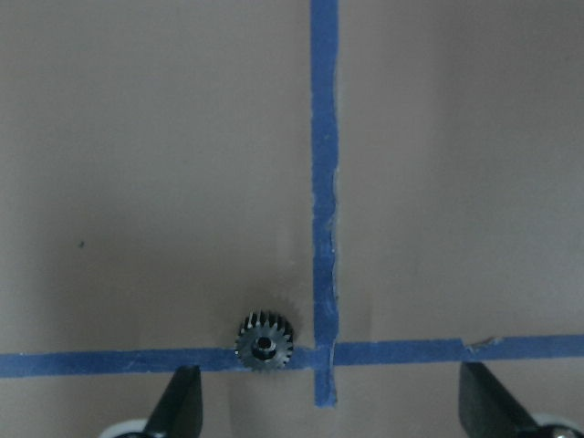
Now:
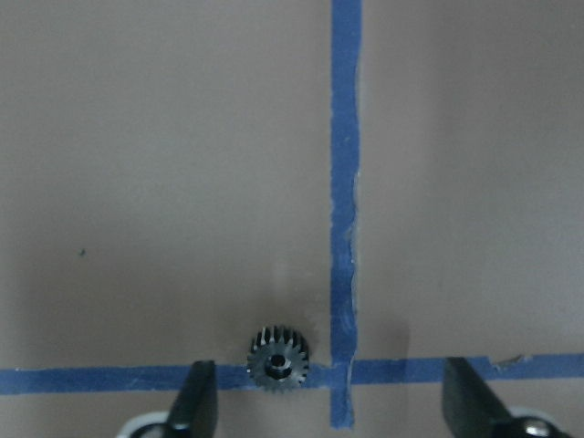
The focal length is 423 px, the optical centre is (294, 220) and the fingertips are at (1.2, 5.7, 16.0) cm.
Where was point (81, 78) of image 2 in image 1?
[79, 84]
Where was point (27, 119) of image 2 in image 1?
[28, 121]
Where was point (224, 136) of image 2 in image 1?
[212, 135]
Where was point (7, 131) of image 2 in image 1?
[9, 133]
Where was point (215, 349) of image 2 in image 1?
[206, 334]
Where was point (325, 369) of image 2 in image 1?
[309, 351]
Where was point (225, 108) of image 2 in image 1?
[213, 109]
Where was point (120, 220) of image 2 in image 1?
[117, 213]
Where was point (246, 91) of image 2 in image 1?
[232, 94]
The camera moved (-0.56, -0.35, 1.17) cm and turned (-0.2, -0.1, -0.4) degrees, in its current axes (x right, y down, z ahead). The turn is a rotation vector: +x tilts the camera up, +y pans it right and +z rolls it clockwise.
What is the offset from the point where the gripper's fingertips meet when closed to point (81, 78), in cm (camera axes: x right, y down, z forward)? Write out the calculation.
In image 1: (79, 84)
Lens distortion: small
With the camera's turn undone = (79, 84) rotated by (0.2, 0.1, 0.4) degrees = (81, 81)
Shift in y = 81 − 78 = 3 px, too small to triangulate
Estimated depth ≈ 14.1 cm
Right of the camera = (x − centre x) × depth / focal length = (81 − 294) × 14.1 / 423 = -7.1 cm
Down from the camera = (y − centre y) × depth / focal length = (78 − 220) × 14.1 / 423 = -4.7 cm
Offset = (right, down, depth) − fingertips = (-7.1, -4.7, 14.1) − (1.2, 5.7, 16.0) = (-8.3, -10.4, -1.9) cm
Is that point where the fingertips would close? no
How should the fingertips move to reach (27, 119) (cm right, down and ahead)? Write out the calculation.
In image 1: (28, 121)
Lens distortion: small
With the camera's turn undone = (28, 121) rotated by (0.2, 0.1, 0.4) degrees = (30, 118)
Shift in x = 30 − 27 = 3 px, too small to triangulate
Estimated depth ≈ 14.2 cm
Right of the camera = (x − centre x) × depth / focal length = (27 − 294) × 14.2 / 423 = -9.0 cm
Down from the camera = (y − centre y) × depth / focal length = (119 − 220) × 14.2 / 423 = -3.4 cm
Offset = (right, down, depth) − fingertips = (-9.0, -3.4, 14.2) − (1.2, 5.7, 16.0) = (-10.2, -9.1, -1.8) cm
Is that point where the fingertips would close? no
